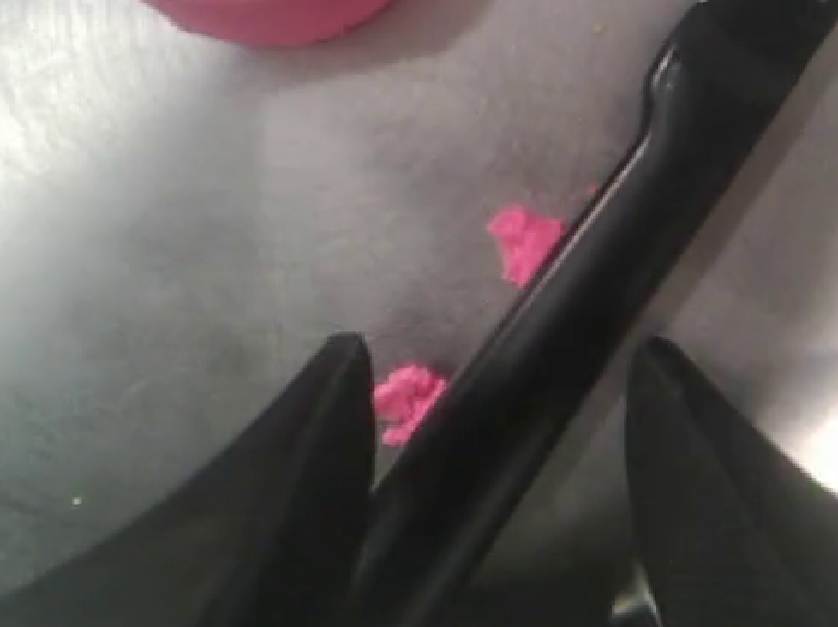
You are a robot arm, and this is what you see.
### Relative to the gripper, how far over to the left or right is the black knife @ (643, 211) in millimetres? Answer in a sentence.
The side offset from the fingertips to the black knife @ (643, 211) works out to 19 mm to the right.

### To center the gripper's aim on the black knife @ (643, 211), which vertical direction in the camera picture? Answer in a sentence.
To face the black knife @ (643, 211) head-on, the arm should shift in its camera frame up.

### Still short of the black knife @ (643, 211) after the jaws advance 35 mm straight ahead?
nope

